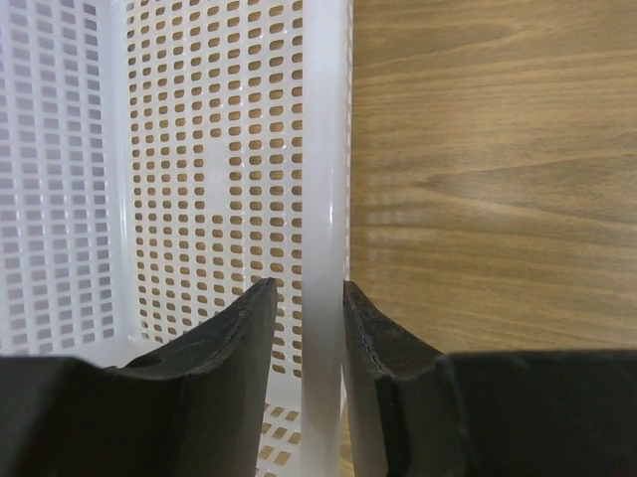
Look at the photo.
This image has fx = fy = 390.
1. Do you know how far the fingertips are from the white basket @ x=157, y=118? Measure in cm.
I estimate 17.2 cm.
